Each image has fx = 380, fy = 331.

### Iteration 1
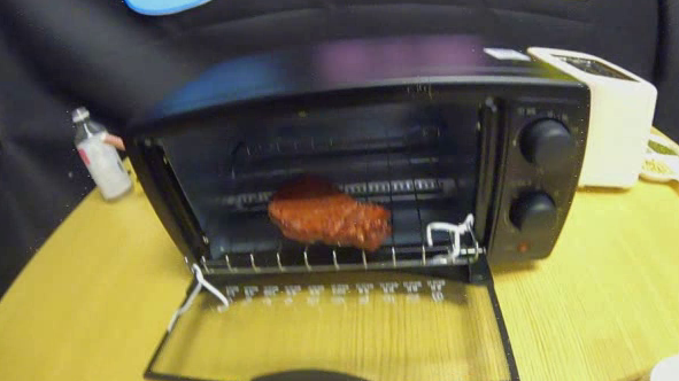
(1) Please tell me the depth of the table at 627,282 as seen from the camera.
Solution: 25.5 cm
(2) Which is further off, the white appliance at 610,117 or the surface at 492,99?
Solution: The white appliance at 610,117
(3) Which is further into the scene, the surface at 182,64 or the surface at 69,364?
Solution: The surface at 182,64

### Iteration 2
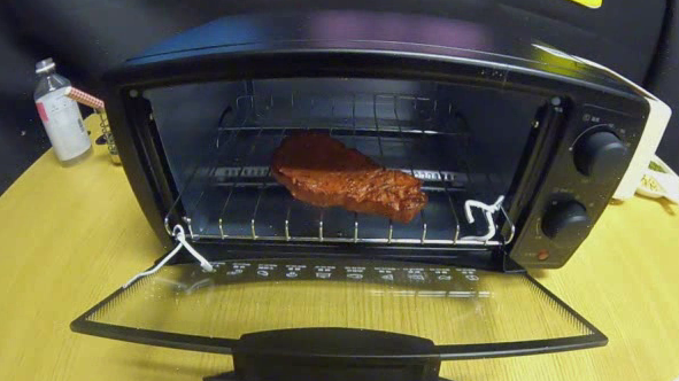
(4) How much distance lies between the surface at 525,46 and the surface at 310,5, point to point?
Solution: 51.3 cm
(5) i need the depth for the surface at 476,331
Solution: 23.7 cm
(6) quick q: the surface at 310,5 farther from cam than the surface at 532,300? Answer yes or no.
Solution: Yes
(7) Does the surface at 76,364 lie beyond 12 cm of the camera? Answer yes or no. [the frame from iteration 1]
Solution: Yes
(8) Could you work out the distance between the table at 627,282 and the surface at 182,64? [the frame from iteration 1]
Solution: 84.6 cm
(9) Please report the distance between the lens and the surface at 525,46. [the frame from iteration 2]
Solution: 24.1 cm
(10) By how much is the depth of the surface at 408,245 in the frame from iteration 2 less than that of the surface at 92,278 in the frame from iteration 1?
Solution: 10.2 cm
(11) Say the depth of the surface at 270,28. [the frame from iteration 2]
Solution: 23.9 cm
